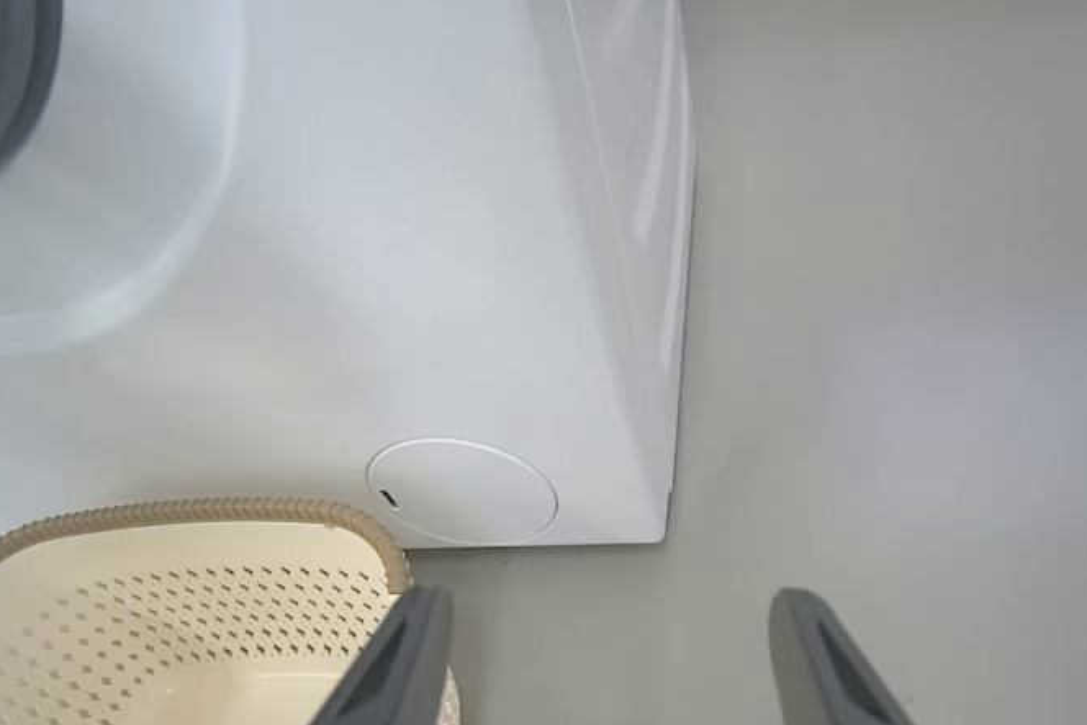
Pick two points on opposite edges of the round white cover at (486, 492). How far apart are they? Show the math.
Actual span ≈ 9.9 cm
Endpoints: (374, 492), (554, 492)
Span in pixels = 554 − 374 = 180 px
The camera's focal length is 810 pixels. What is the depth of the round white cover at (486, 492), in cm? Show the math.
Distance = focal length × actual span / span in pixels = 810 × 9.9 / 180 = 44.5 cm
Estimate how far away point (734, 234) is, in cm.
62.0
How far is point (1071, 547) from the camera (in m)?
0.415
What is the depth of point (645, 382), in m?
0.390
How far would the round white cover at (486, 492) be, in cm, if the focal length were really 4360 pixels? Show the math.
Distance = focal length × actual span / span in pixels = 4360 × 9.9 / 180 = 239.8 cm
